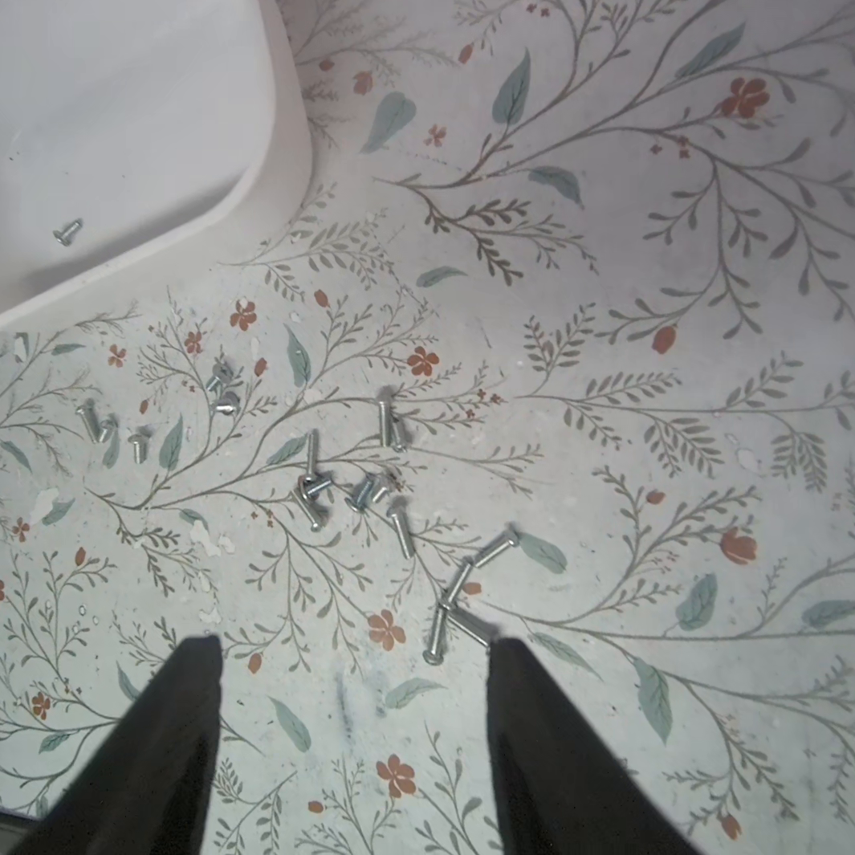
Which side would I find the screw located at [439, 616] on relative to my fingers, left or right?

right

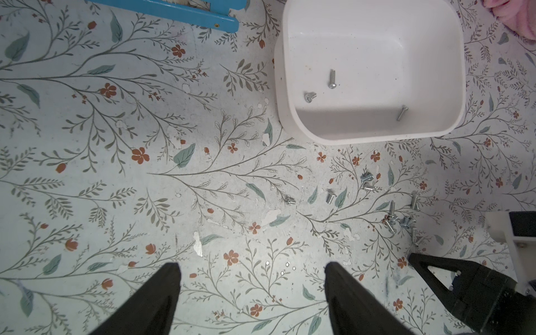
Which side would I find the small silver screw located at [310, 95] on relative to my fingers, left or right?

right

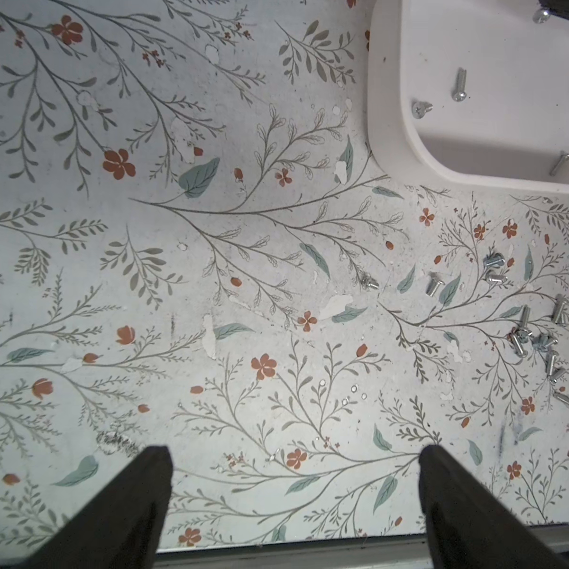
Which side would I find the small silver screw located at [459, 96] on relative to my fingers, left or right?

right

